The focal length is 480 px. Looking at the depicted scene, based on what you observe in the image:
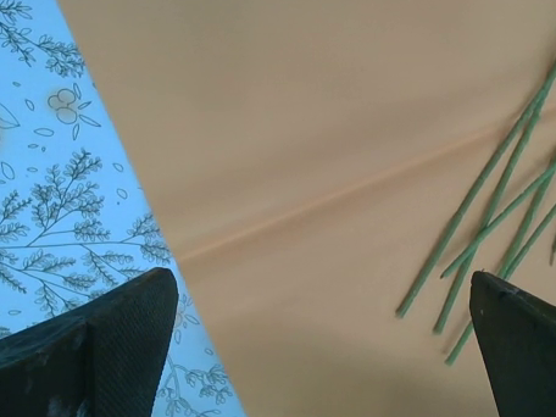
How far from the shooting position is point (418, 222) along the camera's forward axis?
0.342 meters

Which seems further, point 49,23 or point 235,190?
point 235,190

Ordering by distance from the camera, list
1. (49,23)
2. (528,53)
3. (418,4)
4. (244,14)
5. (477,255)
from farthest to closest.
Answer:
1. (477,255)
2. (528,53)
3. (418,4)
4. (244,14)
5. (49,23)

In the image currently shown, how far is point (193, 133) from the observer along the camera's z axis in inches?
11.12

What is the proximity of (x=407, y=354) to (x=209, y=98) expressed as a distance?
0.815ft

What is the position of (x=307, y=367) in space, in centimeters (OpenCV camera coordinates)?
(2.2, 11.8, 35.0)

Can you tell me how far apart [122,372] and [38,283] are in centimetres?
19.6

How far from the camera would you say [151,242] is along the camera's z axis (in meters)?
0.293

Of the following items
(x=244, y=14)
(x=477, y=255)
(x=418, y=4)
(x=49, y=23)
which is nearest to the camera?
(x=49, y=23)

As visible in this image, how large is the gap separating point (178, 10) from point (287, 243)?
153 millimetres

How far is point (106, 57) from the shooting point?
0.260 meters

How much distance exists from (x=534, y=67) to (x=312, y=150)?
7.05 inches

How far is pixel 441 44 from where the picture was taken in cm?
30.9

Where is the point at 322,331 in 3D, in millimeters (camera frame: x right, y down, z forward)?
(33, 89, 344)

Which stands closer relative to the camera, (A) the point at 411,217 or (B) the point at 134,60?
(B) the point at 134,60

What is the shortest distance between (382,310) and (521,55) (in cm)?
21.1

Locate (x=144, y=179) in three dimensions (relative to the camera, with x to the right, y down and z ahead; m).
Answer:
(-0.076, -0.016, 0.282)

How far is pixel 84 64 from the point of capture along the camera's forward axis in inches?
10.17

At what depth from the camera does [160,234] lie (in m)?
0.293

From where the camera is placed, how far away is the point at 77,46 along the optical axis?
0.256 meters

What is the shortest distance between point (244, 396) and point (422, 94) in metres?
0.245

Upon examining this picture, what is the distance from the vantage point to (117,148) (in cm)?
27.4

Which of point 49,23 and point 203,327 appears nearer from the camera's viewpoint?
point 49,23
